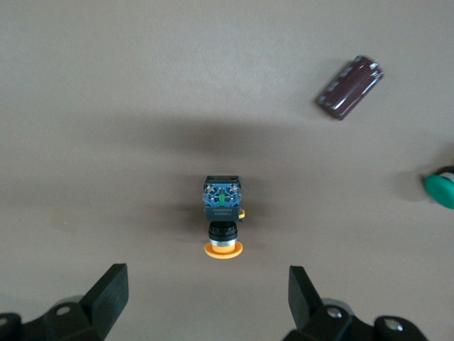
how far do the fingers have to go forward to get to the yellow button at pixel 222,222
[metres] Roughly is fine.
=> 0.11
